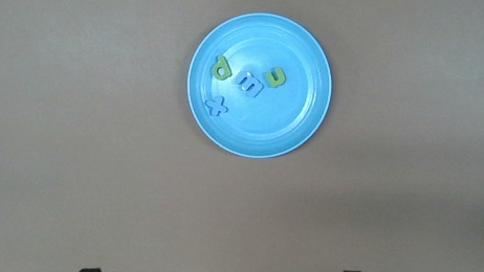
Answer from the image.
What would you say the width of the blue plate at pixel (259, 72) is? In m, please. Around 0.199 m across.
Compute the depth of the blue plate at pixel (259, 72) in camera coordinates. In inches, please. Looks like 22.9 in.
